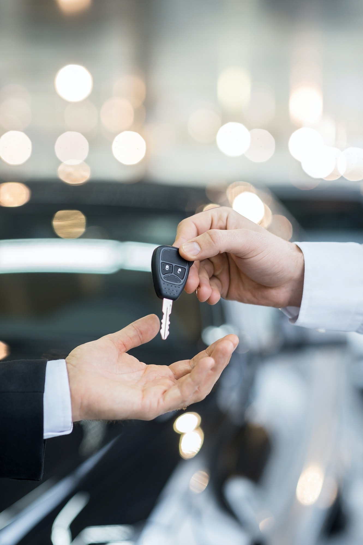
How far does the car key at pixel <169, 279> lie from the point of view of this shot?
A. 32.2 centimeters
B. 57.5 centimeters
B

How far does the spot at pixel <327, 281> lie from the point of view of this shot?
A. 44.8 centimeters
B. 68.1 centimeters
B

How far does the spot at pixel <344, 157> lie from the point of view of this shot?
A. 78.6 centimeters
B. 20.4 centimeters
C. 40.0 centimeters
A

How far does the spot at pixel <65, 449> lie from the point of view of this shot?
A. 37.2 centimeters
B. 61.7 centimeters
B

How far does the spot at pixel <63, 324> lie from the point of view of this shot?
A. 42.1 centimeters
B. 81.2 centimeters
B

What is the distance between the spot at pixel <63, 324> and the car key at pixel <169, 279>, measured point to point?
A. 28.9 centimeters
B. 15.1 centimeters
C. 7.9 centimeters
A

